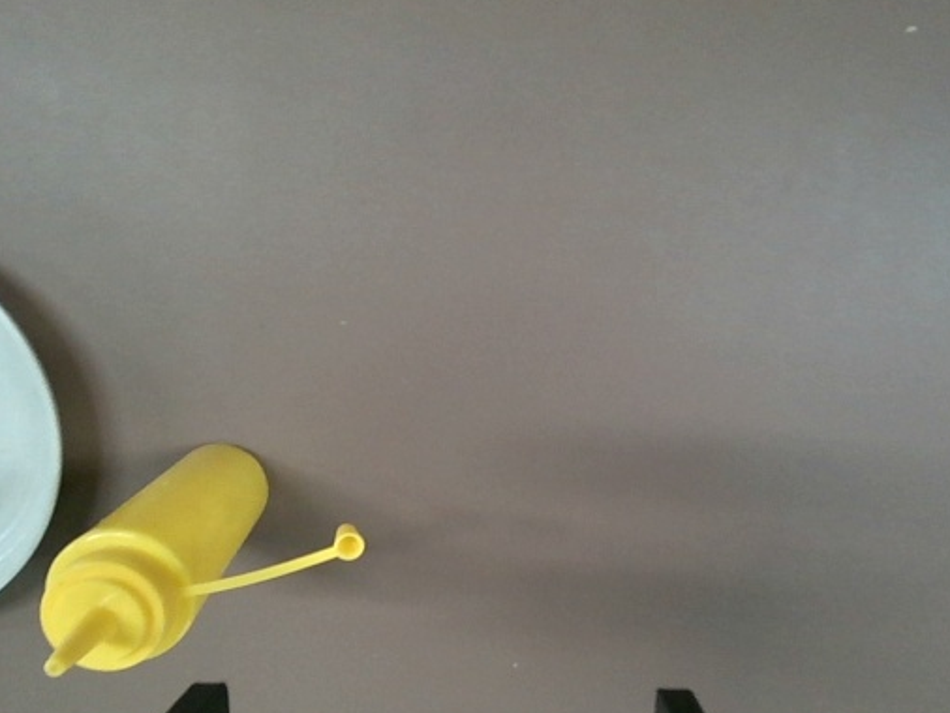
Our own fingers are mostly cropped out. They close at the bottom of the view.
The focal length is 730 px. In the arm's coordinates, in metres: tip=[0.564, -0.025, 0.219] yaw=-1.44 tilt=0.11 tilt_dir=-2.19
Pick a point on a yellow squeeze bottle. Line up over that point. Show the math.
Yellow squeeze bottle: at (130, 586)
Spot straight below the gripper: (436, 476)
Gap right in the picture ≈ -0.098 m
Gap up in the picture ≈ 0.002 m
Picture right, in the arm's axes = (cos(yaw), sin(yaw)) = (cos(-1.44), sin(-1.44)) = (0.130, -0.991)
Picture up, in the arm's axes = (-sin(yaw), cos(yaw)) = (0.991, 0.130)
Move = gap right × picture right + gap up × picture up = -0.098 × (0.130, -0.991) + 0.002 × (0.991, 0.130) = (-0.011, 0.097) m
Target = tip + move = (0.564, -0.025) + (-0.011, 0.097) = (0.553, 0.072) m
Distance to move = √((-0.011)² + 0.097²) = 0.098 m
Lined up already (within 0.02 m)? 0.098 ≥ 0.02, so no
